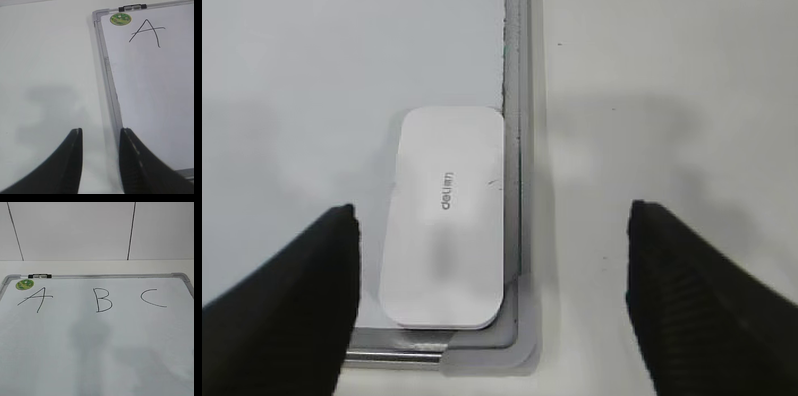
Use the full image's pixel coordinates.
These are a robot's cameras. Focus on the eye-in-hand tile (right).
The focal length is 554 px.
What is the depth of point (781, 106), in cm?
37.9
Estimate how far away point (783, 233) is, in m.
0.327
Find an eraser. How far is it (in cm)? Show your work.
Location: (445, 214)
Edge pixels: (388, 216), (502, 218)
Apparent size = √((502 − 388)² + (218 − 216)²) = 114 px
Actual size ≈ 6.1 cm
Depth = focal length × actual size / apparent size = 554 × 6.1 / 114 = 29.6 cm
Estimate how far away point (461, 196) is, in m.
0.301
